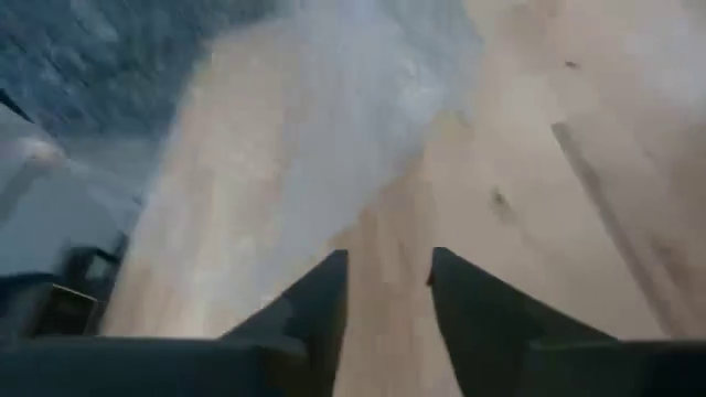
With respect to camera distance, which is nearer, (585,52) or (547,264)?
(547,264)

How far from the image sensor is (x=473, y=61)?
326mm

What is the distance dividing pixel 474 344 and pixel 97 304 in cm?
30.6

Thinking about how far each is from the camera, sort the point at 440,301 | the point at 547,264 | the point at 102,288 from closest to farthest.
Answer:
1. the point at 440,301
2. the point at 547,264
3. the point at 102,288

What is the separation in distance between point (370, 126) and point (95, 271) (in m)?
0.260

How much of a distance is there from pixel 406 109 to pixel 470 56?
83mm

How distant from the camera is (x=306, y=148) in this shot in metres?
0.326

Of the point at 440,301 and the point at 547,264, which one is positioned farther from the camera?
the point at 547,264

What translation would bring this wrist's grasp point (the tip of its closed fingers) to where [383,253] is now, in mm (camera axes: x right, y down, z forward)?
(9, 17, 131)

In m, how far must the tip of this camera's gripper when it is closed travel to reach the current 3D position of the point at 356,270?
0.133

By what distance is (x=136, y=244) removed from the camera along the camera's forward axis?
321 mm

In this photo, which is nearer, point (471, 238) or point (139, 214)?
point (471, 238)

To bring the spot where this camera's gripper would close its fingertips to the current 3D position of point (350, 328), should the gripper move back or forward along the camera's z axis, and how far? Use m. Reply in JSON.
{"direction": "forward", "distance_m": 0.108}

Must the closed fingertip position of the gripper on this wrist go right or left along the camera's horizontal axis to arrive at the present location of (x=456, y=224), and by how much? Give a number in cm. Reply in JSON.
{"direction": "right", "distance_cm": 5.7}

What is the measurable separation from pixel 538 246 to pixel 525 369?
0.174 m

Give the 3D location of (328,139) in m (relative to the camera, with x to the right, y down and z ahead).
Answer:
(-0.023, -0.055, 0.324)

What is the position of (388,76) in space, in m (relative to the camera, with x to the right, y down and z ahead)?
(0.034, -0.121, 0.350)

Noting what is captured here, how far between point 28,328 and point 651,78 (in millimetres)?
461

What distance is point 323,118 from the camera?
1.126 feet

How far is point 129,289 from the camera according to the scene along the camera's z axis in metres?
0.291

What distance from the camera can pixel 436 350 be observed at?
0.641ft

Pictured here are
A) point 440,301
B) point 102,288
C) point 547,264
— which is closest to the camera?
point 440,301

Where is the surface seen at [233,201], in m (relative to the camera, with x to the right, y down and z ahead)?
(-0.106, 0.001, 0.315)

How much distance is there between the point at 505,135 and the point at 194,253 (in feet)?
0.862

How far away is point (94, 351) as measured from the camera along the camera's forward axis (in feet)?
0.111

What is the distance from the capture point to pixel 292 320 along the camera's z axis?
6.3 centimetres

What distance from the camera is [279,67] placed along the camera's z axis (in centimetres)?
42.3
